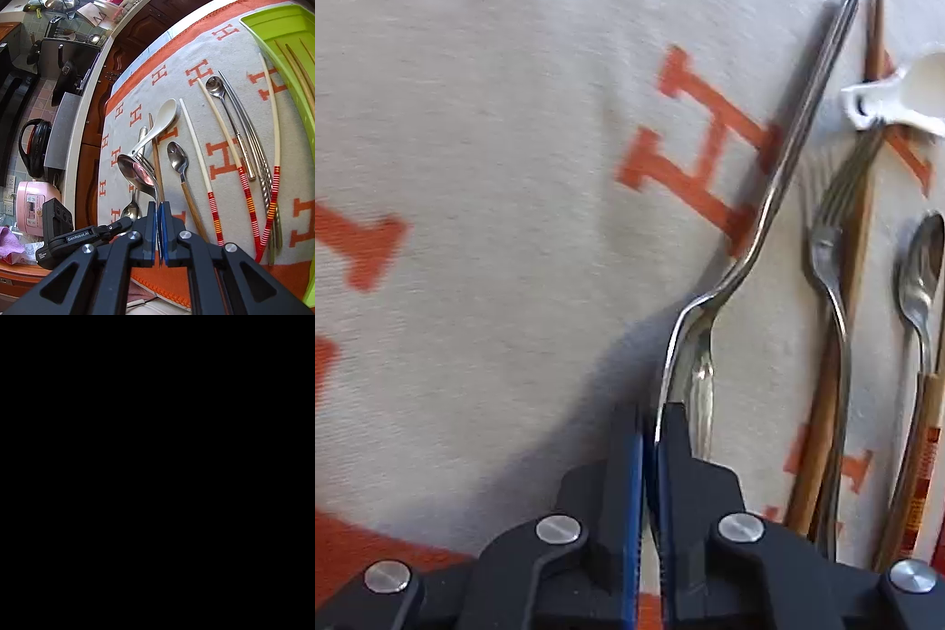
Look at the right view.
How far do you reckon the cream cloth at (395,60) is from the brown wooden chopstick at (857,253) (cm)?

14.6 cm

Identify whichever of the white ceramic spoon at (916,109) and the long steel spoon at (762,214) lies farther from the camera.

the white ceramic spoon

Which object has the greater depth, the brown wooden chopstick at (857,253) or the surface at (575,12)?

the brown wooden chopstick at (857,253)

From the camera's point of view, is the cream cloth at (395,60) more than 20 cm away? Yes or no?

no

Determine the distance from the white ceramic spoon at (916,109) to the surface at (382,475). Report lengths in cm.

21.6 cm

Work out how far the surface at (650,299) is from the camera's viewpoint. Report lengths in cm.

13.7 cm

